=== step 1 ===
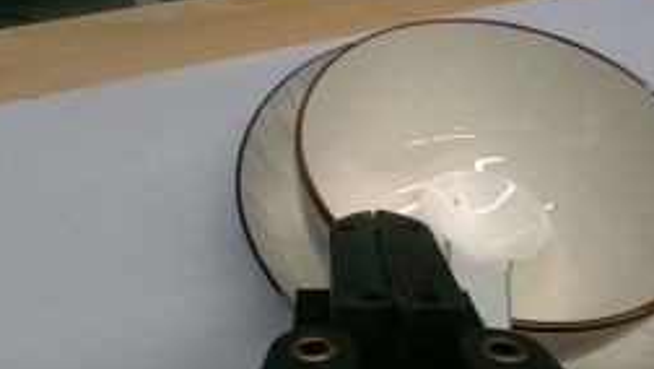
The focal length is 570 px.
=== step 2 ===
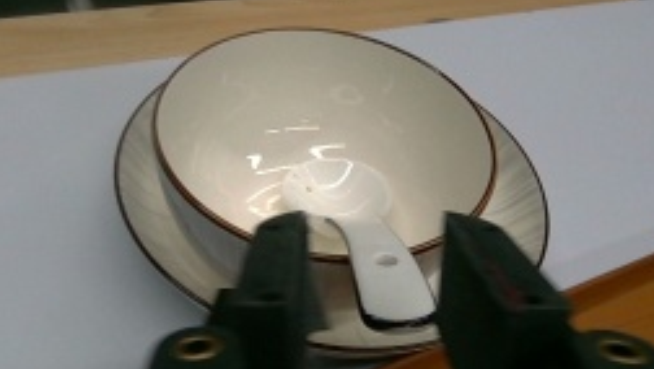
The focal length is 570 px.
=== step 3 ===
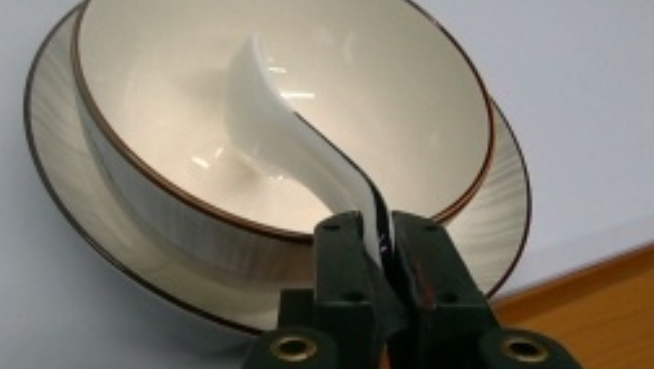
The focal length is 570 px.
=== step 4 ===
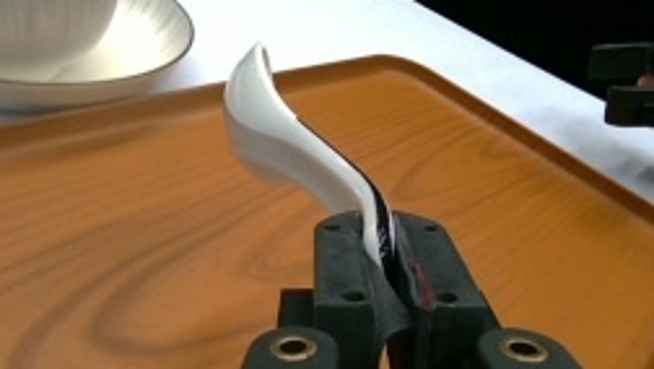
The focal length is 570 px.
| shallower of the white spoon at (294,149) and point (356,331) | point (356,331) |
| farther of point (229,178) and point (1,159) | point (229,178) |
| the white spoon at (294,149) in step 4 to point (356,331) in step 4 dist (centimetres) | 7.5 |
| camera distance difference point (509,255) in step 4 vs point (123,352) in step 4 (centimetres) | 11.3 |
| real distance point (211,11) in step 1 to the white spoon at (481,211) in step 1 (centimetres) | 23.9 |
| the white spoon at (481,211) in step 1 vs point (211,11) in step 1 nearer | white spoon at (481,211) in step 1 |
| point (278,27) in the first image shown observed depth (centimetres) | 35.9 |
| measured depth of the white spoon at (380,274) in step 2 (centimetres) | 12.0 |
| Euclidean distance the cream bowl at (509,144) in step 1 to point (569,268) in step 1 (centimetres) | 4.8 |
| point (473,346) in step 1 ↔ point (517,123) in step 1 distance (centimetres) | 14.5 |
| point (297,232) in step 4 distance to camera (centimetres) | 26.2 |
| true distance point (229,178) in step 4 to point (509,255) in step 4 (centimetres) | 15.2 |
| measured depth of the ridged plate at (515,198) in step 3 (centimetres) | 21.7 |
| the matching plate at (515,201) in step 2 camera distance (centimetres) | 25.3 |
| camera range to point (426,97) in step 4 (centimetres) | 43.1 |
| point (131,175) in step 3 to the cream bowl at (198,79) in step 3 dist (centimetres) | 7.6 |
